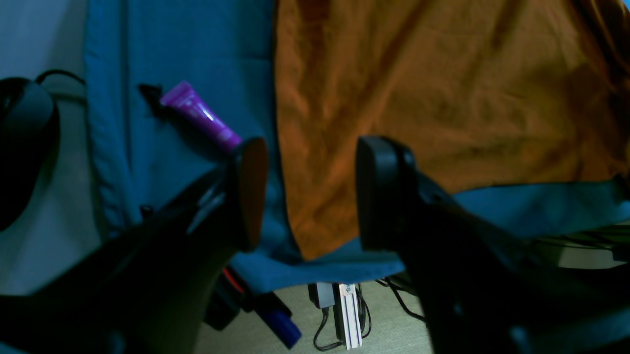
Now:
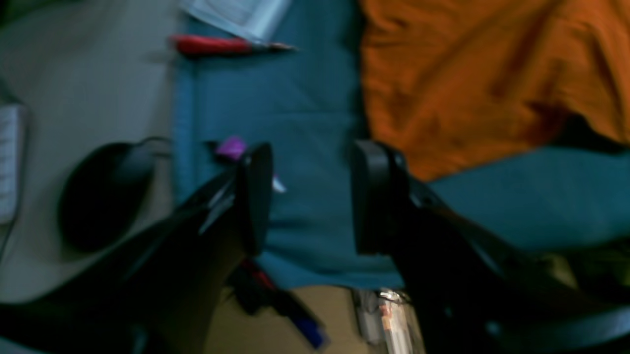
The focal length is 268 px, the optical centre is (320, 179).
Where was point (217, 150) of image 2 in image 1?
[161, 101]
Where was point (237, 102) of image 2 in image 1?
[190, 33]
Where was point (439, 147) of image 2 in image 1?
[436, 120]
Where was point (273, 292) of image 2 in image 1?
[240, 295]
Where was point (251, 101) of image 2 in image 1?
[209, 34]
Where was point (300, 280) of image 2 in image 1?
[275, 278]
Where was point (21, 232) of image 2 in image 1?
out of view
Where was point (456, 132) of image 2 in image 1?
[455, 105]
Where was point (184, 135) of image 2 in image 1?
[107, 72]
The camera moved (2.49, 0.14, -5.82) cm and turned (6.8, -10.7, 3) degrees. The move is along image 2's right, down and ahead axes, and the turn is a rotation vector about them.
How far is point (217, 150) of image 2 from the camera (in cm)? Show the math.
Same point in image 1: (161, 101)
Lens distortion: small
With the camera's turn undone = (161, 101) rotated by (-6.8, 10.7, -3) degrees = (223, 146)
Parallax in x = 223 - 217 = 6 px, too small to triangulate
Depth: about 28.3 cm
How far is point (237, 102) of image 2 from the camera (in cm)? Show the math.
Same point in image 1: (190, 33)
Lens distortion: small
With the camera's turn undone = (190, 33) rotated by (-6.8, 10.7, -3) degrees = (247, 85)
Parallax in y = 85 - 102 = -17 px
Pixels from centre = 85 - 179 = -94 px
Depth = (focal length * move down - pixels from centre * move ahead) / parallax = (268 * 0.14 - (-94) * (-5.82)) / (-17) = (37.52 - 547.08) / (-17) = -509.56 / (-17) = 30.0 cm
